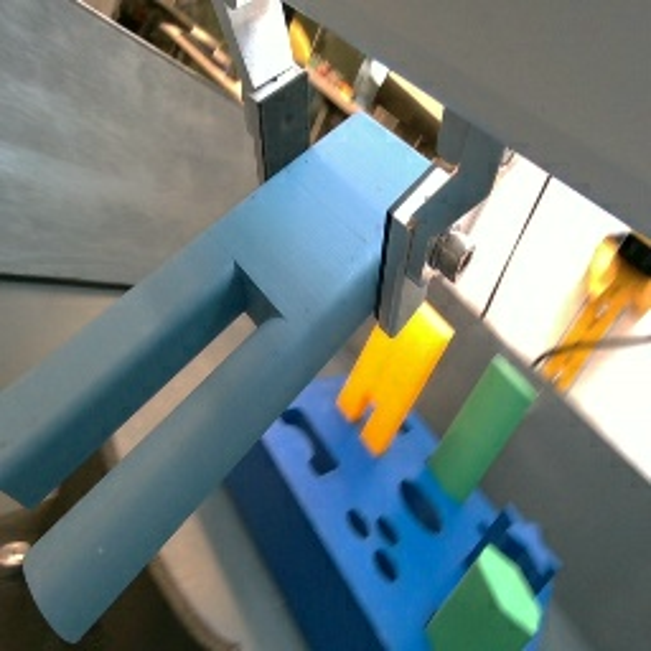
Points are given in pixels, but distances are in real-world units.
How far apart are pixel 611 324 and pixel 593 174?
0.51 m

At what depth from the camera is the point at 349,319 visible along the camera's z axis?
0.589ft

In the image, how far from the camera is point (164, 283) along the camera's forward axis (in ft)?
0.58

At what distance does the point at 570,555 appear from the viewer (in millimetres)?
443

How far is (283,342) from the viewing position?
16.1 centimetres

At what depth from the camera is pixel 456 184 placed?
15.1 cm

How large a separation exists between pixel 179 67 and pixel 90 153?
0.16 metres

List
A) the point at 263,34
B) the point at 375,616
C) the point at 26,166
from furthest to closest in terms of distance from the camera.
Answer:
the point at 26,166, the point at 375,616, the point at 263,34

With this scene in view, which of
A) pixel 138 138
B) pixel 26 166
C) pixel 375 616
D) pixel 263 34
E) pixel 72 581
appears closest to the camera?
pixel 72 581

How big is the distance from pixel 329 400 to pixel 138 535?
0.24 meters

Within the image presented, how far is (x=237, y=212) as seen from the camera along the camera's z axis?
0.641ft

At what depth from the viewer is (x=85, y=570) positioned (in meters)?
0.13

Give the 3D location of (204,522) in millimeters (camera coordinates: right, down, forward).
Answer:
(-77, 100, 267)

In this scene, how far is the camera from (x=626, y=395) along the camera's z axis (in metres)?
0.51

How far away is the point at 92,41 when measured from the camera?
384 mm

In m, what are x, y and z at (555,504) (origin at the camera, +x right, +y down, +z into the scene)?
(0.276, 0.156, 0.456)

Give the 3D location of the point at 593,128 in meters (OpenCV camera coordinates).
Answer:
(0.059, -0.032, 0.084)

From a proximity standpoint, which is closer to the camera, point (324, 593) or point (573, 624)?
point (324, 593)

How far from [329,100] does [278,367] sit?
265.0 centimetres

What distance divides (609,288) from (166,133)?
0.55 m

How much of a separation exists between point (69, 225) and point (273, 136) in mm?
239

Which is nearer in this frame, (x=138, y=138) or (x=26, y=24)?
(x=26, y=24)

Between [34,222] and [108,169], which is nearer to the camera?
[34,222]
